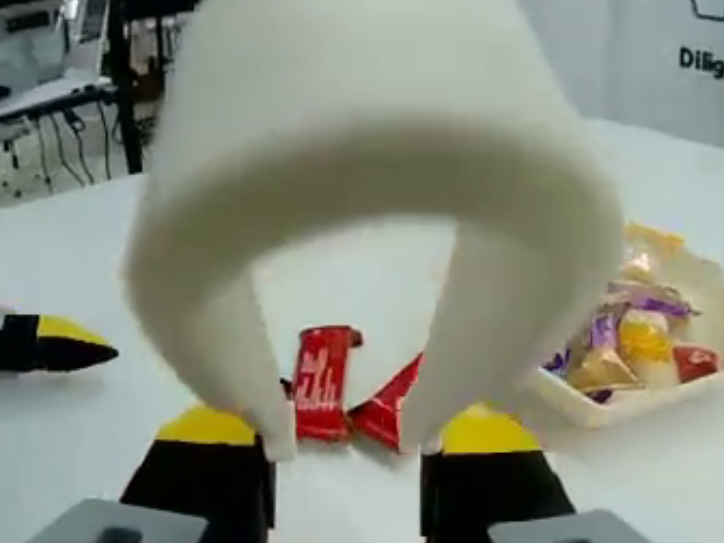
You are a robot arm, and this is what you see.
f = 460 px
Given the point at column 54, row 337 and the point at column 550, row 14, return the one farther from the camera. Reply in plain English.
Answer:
The point at column 550, row 14 is deeper.
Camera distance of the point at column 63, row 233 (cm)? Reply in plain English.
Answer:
41.1 cm.
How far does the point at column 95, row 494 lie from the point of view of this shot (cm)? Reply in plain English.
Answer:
The depth is 16.8 cm.
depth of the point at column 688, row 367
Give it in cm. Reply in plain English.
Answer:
20.2 cm from the camera.
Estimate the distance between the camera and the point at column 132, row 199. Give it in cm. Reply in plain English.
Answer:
About 50.0 cm.
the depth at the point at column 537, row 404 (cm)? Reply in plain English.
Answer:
Somewhere near 22.4 cm.
